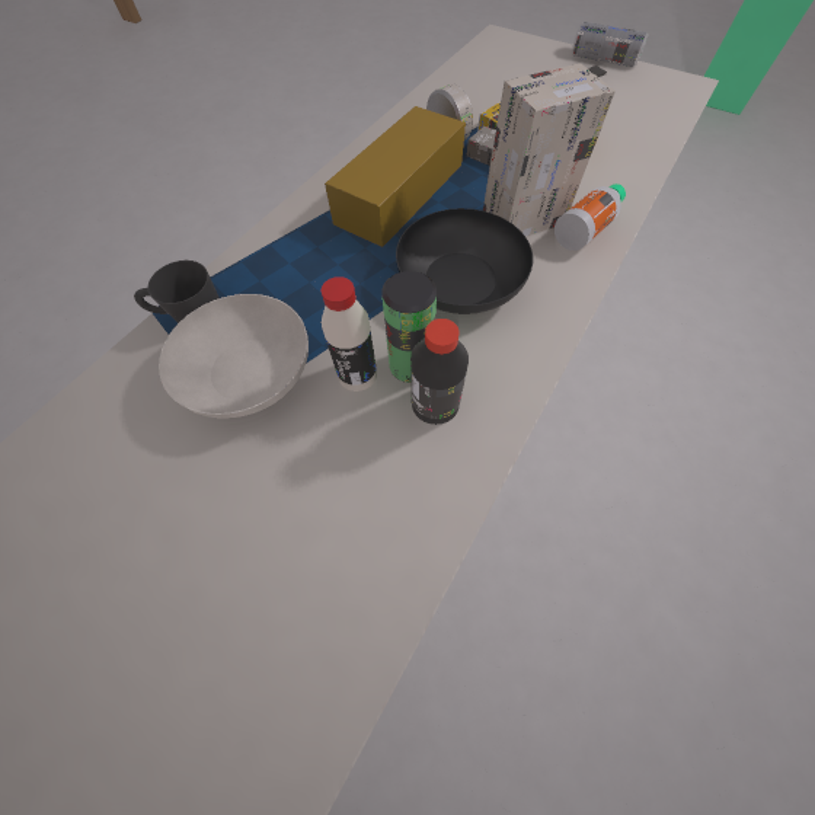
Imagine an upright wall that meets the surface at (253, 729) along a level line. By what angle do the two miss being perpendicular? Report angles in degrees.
0
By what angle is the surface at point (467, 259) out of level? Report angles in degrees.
2
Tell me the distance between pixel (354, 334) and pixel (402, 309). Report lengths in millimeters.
55
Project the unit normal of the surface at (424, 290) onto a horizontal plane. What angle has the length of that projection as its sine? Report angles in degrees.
2
